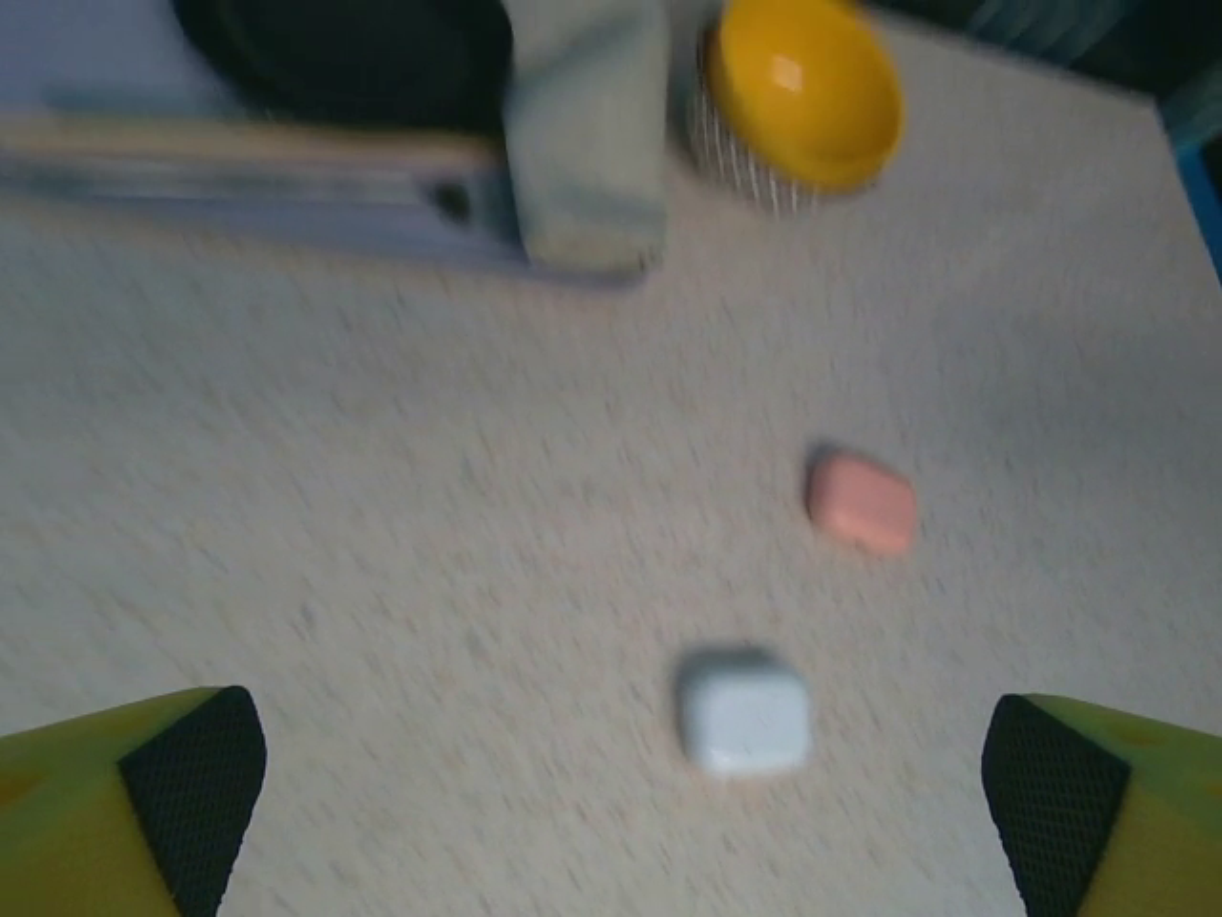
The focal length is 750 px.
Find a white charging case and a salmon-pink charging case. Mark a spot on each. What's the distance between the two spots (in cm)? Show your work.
White charging case: pixel (743, 713), depth ≈ 31.8 cm
Salmon-pink charging case: pixel (860, 501), depth ≈ 37.0 cm
Difference in the image plane ≈ 11.0 cm
Depth difference = 37.0 - 31.8 = 5.2 cm
Total distance = √(difference in the image plane² + depth difference²) = √(11.0² + 5.2²) = 12.2 cm
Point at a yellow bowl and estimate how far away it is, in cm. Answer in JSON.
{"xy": [802, 86], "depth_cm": 40.3}
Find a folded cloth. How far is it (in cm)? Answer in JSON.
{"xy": [589, 115], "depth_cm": 34.7}
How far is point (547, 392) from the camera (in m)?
0.344
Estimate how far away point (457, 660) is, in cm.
29.3
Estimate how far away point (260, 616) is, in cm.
27.1
